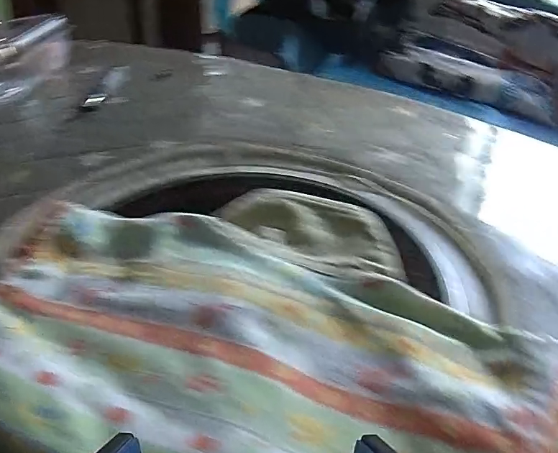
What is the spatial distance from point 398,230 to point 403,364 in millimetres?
134

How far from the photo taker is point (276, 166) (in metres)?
0.40

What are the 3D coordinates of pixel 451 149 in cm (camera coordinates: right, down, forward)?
(14.8, -7.0, 44.5)

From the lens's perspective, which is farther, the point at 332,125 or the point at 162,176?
the point at 332,125

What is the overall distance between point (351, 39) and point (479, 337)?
1.44 metres

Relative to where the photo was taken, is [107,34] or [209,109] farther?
[107,34]

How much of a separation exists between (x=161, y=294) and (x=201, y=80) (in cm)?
38.3

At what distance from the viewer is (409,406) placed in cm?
19.5

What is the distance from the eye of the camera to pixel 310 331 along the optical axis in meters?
0.23

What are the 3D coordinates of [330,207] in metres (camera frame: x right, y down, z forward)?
(0.031, -0.012, 0.319)

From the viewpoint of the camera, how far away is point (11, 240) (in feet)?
1.02

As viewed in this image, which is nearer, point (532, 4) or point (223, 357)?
point (223, 357)

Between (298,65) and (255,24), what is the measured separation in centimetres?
17.3

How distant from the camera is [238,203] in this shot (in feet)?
1.07

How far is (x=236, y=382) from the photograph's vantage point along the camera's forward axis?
7.80 inches

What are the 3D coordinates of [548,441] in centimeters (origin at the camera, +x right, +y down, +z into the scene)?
(10.9, 8.1, 18.2)

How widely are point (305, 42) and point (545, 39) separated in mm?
809

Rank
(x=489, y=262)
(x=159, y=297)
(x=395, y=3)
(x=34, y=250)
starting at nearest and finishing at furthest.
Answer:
1. (x=159, y=297)
2. (x=34, y=250)
3. (x=489, y=262)
4. (x=395, y=3)

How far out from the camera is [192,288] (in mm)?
247

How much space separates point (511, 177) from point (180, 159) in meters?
0.27

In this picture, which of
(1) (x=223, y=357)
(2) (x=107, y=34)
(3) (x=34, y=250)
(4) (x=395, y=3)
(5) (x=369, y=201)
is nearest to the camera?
(1) (x=223, y=357)

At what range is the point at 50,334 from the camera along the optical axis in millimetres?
227

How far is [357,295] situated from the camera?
0.26 meters
